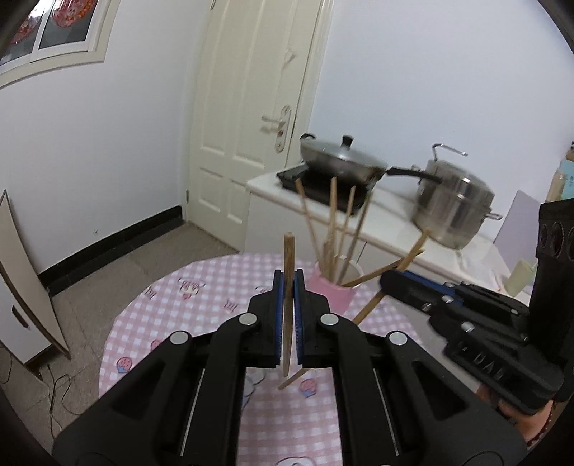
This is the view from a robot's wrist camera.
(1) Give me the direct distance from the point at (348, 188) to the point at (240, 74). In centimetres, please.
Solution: 95.3 cm
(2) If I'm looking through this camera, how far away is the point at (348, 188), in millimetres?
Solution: 692 mm
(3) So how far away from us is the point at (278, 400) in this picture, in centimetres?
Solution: 22.7 cm
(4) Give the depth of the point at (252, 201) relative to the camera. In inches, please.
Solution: 27.1 in
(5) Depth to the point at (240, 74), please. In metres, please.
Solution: 1.058 m
